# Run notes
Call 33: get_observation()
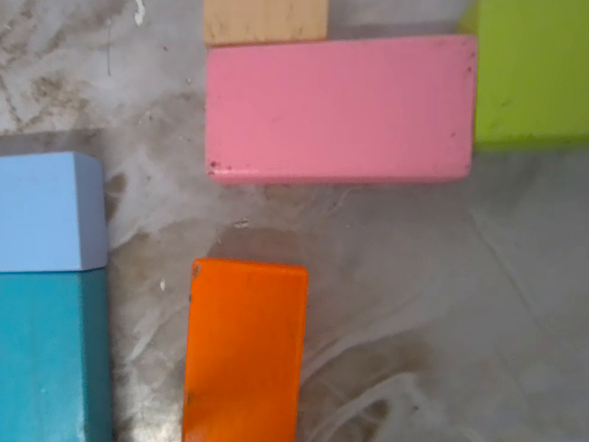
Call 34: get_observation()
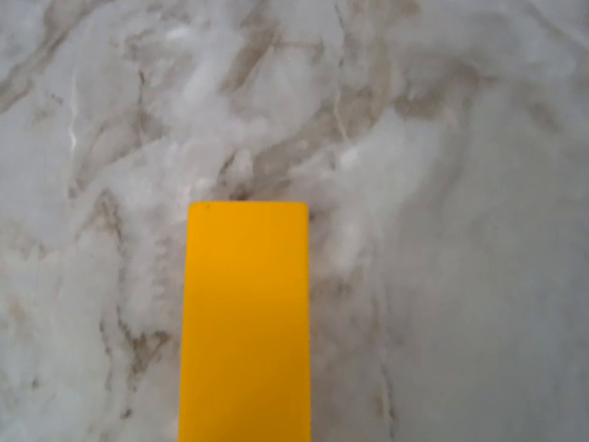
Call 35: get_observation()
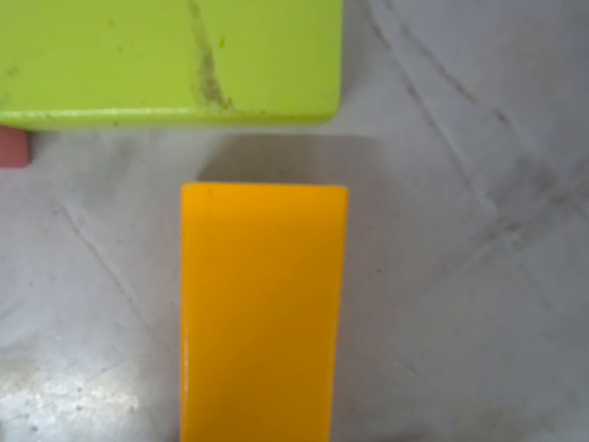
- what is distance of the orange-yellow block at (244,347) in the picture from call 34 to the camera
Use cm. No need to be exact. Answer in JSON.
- {"estimate_cm": 9}
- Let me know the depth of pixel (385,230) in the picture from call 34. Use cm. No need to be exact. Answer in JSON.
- {"estimate_cm": 11}
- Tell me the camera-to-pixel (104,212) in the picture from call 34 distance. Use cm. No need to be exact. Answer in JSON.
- {"estimate_cm": 11}
